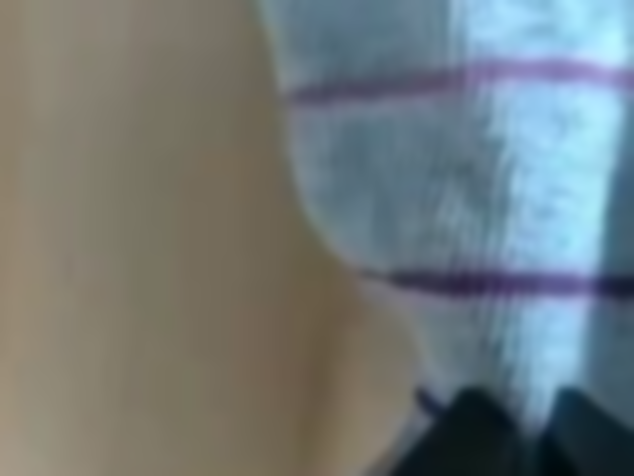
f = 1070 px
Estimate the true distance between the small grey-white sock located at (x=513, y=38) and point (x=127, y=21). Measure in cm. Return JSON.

{"value_cm": 4.8}

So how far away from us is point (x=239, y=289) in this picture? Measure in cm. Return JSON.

{"value_cm": 13.6}

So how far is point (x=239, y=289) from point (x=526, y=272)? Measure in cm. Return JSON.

{"value_cm": 4.2}

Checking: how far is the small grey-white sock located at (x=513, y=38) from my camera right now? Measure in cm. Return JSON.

{"value_cm": 11.0}

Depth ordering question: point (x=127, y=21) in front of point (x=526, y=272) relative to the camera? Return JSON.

{"value": false}

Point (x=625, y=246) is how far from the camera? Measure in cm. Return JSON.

{"value_cm": 11.2}

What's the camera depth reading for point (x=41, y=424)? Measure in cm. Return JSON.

{"value_cm": 13.4}

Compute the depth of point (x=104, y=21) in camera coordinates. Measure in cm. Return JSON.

{"value_cm": 13.2}

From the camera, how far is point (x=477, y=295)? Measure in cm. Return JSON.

{"value_cm": 10.7}

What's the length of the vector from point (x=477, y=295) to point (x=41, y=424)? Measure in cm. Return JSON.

{"value_cm": 5.9}

